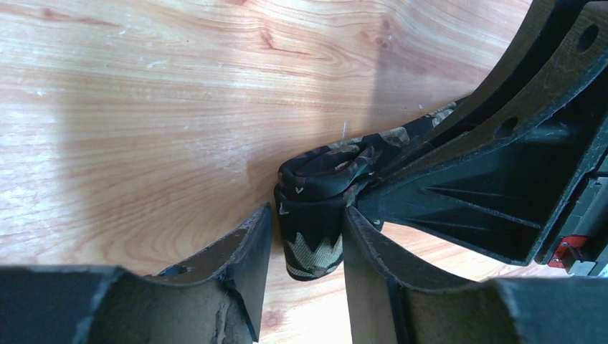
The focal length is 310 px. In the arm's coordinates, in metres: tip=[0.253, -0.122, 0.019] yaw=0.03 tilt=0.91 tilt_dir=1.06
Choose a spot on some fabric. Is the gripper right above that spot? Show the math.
Fabric: pixel (325, 175)
Spot straight below the gripper: (306, 210)
Error right in the image ≈ 0.002 m
Error up in the image ≈ 0.018 m
Image right, in the arm's axes = (cos(yaw), sin(yaw)) = (cos(0.03), sin(0.03)) = (1.000, 0.030)
Image up, in the arm's axes = (-sin(yaw), cos(yaw)) = (-0.030, 1.000)
Move = error right × image right + error up × image up = 0.002 × (1.000, 0.030) + 0.018 × (-0.030, 1.000) = (0.001, 0.018) m
New position = tip + move = (0.253, -0.122) + (0.001, 0.018) = (0.254, -0.104) m
Length of the move = √(0.001² + 0.018²) = 0.018 m
Lined up (within 0.02 m)? 0.018 < 0.02, so yes
